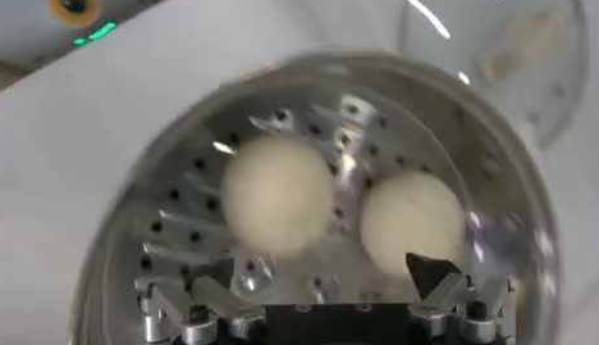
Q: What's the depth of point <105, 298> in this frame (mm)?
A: Around 241 millimetres
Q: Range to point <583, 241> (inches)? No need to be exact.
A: Around 23 inches
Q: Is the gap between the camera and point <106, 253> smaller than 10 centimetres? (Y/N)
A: N
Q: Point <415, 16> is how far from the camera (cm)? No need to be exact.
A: Around 49 centimetres
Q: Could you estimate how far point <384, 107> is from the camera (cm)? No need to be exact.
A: Around 29 centimetres
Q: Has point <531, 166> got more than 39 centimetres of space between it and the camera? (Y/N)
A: N
